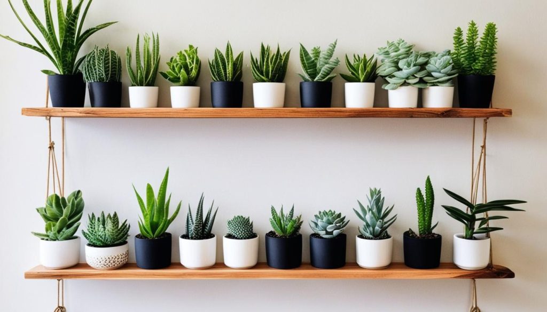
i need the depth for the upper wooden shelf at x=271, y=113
1.37 m

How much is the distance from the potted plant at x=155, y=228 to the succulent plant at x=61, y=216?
0.19 m

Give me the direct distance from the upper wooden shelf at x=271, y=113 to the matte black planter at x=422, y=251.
0.42 m

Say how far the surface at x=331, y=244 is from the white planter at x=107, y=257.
0.46 m

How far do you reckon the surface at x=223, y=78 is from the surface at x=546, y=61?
0.69 m

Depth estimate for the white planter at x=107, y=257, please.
1.40 m

